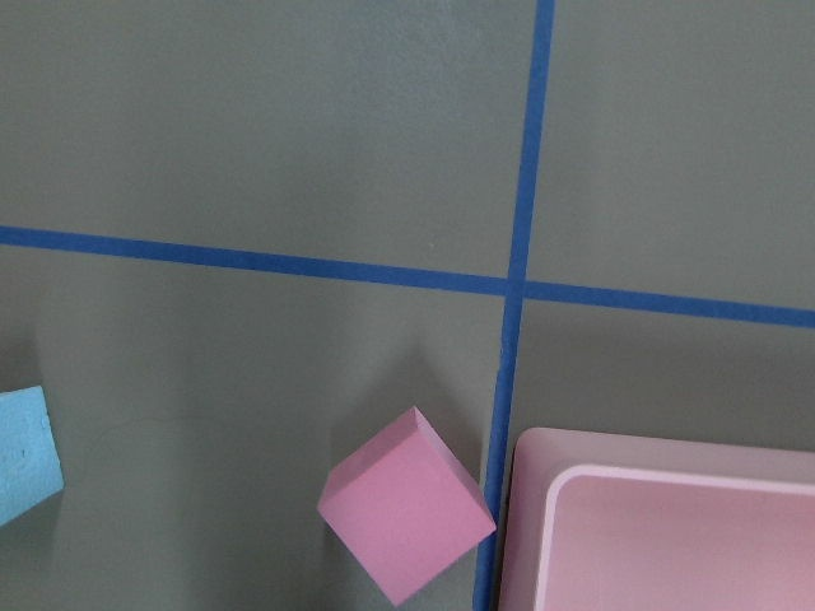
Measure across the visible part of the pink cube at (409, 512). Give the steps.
Real size: about 7.4 cm
Opposite edges: (359, 449), (450, 564)
Size in the image = sqrt((450 - 359)^2 + (564 - 449)^2) = 147 px
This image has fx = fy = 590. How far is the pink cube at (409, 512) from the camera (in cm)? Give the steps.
Distance from the camera = focal length * real size / size in the image = 590 * 7.4 / 147 = 29.7 cm
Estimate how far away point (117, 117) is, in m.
0.324
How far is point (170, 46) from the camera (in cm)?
32.3
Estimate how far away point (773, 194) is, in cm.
33.2
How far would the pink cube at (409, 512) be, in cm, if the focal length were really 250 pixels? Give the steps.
Distance from the camera = focal length * real size / size in the image = 250 * 7.4 / 147 = 12.6 cm
